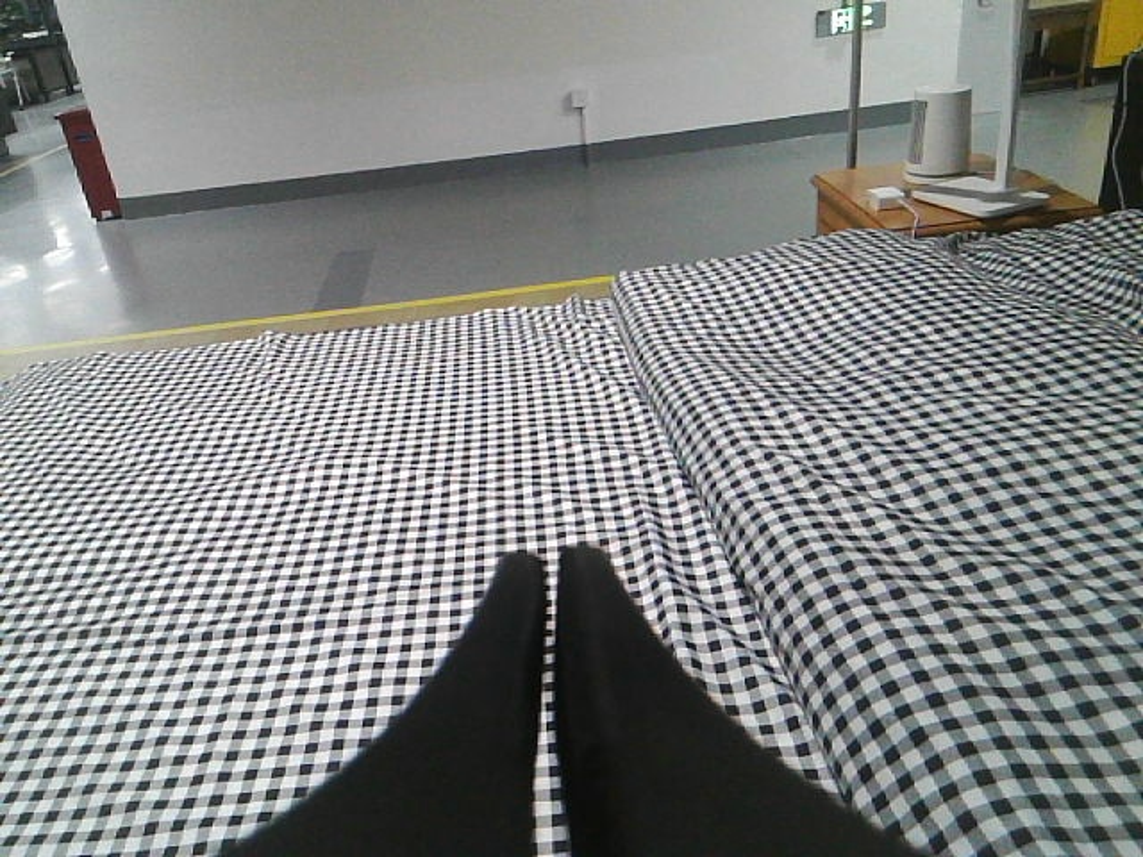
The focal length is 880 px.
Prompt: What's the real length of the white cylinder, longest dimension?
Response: 0.18 m

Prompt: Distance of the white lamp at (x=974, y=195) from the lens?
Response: 1.73 m

